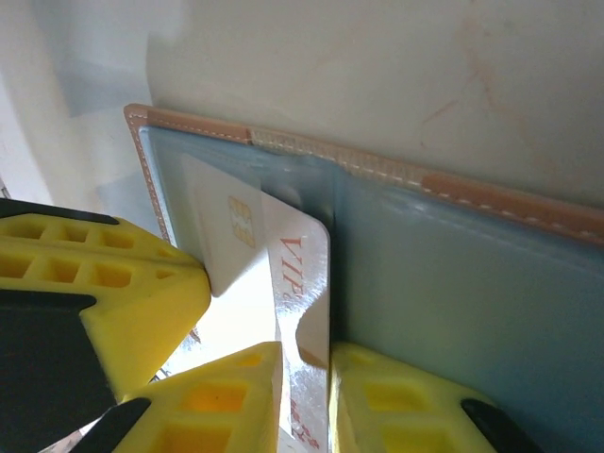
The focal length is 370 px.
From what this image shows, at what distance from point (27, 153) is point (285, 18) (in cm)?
31.8

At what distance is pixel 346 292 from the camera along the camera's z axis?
0.273ft

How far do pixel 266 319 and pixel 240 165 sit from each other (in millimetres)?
43

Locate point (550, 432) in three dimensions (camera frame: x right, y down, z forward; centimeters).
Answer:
(4.3, 3.5, 6.3)

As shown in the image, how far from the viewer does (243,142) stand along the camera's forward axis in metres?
0.09

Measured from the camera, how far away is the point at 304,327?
8.8 centimetres

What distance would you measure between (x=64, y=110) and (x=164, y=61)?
0.380 feet

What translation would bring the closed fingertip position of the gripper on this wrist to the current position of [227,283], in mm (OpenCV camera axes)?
(-23, -16, 19)

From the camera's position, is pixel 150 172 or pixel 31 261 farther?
pixel 150 172

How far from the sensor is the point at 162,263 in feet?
0.37

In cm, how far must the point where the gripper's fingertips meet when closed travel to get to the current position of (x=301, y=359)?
0.1

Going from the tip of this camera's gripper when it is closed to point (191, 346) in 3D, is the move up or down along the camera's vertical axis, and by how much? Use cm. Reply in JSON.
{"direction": "down", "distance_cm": 2.0}

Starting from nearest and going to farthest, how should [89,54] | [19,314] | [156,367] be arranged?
[19,314] < [156,367] < [89,54]

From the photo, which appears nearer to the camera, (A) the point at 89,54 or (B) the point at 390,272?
(B) the point at 390,272

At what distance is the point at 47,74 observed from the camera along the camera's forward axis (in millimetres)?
179

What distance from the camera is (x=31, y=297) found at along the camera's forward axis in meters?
0.09

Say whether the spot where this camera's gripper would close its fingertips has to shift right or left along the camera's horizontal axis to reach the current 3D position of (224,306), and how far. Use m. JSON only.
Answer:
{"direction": "left", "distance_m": 0.026}

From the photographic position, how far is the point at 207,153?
96 mm

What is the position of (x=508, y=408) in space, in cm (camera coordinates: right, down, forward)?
(3.8, 3.3, 6.6)

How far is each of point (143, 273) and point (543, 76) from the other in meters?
0.10

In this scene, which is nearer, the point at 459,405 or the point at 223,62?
the point at 459,405

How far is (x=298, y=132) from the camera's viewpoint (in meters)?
0.08

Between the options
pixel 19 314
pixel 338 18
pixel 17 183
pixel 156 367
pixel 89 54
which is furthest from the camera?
pixel 17 183

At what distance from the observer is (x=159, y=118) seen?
11.1cm

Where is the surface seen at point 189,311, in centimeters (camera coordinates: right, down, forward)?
(-3.4, 2.7, 11.5)

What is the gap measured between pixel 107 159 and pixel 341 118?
14.0 cm

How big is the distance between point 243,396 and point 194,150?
2.49 inches
